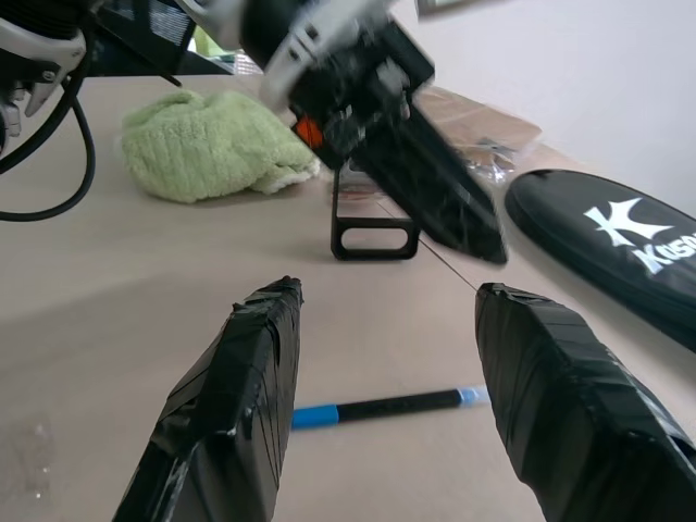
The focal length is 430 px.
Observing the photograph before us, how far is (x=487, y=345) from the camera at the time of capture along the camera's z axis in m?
0.093

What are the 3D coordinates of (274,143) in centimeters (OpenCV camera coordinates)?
(-6.8, -11.9, 43.3)

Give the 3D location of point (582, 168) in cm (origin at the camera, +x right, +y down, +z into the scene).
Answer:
(35.7, -13.9, 63.2)

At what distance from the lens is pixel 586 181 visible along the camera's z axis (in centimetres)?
51.3

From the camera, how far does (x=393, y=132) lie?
0.601ft

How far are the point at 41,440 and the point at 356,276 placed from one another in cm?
23.2

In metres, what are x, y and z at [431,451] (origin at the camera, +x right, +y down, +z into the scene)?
(0.051, 0.110, 0.245)

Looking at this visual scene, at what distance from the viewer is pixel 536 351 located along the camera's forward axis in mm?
70

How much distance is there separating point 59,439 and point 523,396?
23.8 centimetres

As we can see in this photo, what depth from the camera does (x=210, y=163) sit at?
15.19 inches

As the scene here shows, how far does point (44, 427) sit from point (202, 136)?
26.4 centimetres

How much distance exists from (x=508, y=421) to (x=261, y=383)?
4.8 cm

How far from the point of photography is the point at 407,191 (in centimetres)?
19.0

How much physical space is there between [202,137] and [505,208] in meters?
0.337

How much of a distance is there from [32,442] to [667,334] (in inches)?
18.31

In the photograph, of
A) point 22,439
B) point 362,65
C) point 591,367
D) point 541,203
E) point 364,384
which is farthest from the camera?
point 541,203

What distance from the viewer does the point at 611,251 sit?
39.8cm

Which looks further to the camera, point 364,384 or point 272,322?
point 364,384

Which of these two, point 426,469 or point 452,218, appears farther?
point 426,469

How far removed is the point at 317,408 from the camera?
25.3 cm

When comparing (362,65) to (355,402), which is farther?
(355,402)

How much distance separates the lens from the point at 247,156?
0.407 metres

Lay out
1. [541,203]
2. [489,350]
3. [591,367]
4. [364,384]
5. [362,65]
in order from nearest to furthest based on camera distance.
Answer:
[591,367] < [489,350] < [362,65] < [364,384] < [541,203]
